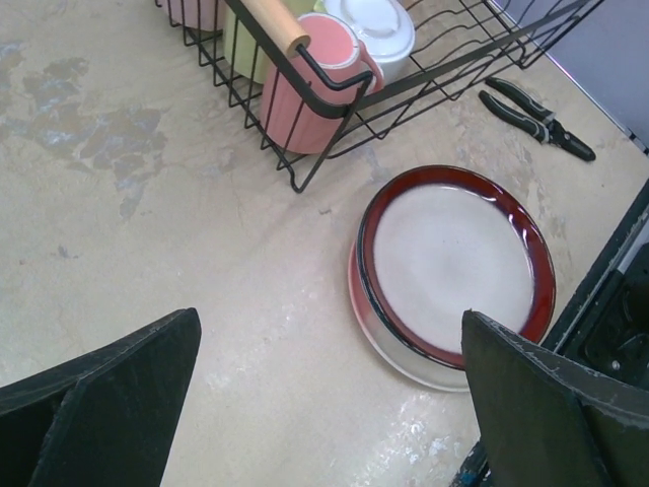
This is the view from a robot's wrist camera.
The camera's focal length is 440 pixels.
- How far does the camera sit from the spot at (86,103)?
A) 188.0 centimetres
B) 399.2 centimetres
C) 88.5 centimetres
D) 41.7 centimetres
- D
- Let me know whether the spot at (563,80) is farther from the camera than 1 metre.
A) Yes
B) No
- B
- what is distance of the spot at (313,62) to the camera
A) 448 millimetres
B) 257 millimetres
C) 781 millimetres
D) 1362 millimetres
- B
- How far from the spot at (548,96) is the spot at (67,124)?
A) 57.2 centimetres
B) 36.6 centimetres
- A
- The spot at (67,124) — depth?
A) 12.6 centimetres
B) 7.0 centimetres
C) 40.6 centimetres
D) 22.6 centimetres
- C
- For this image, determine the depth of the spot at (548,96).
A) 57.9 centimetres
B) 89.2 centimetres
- A
